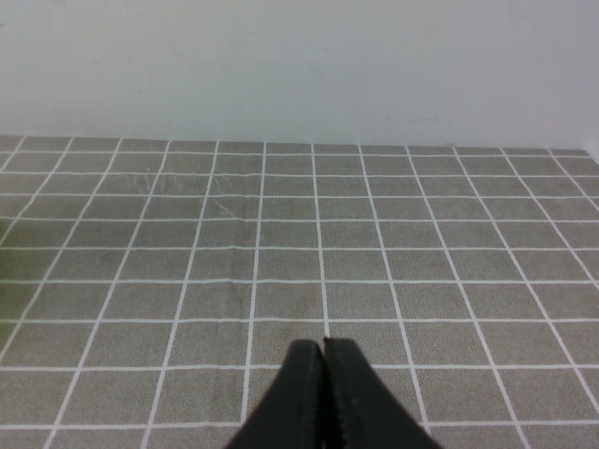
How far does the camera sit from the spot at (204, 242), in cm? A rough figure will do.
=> Approx. 46 cm.
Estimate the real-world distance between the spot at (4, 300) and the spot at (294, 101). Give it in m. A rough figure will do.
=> Approx. 0.34 m.
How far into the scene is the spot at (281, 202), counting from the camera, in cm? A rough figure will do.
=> Approx. 52 cm.
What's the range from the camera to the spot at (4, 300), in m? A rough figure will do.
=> Approx. 0.39 m.
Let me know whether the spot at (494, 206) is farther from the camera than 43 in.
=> Nope.
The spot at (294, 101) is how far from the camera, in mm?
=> Approx. 594 mm.
